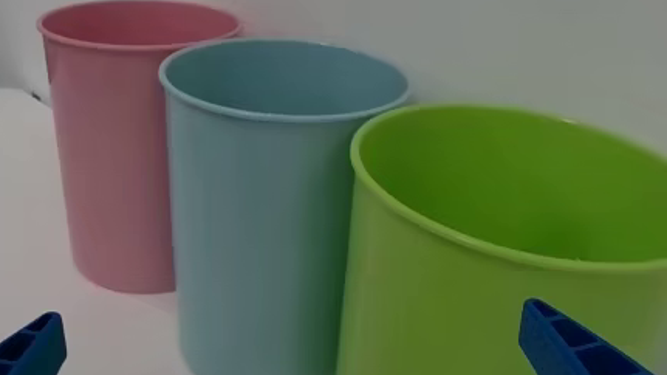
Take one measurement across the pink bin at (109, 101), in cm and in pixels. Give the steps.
True size ≈ 25.2 cm
Opposite edges: (77, 266), (145, 0)
Apparent size = sqrt((145 - 77)^2 + (266 - 0)^2) = 275 px
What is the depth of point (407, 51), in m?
0.440
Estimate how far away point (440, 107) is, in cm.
35.9
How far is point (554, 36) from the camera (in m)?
0.364
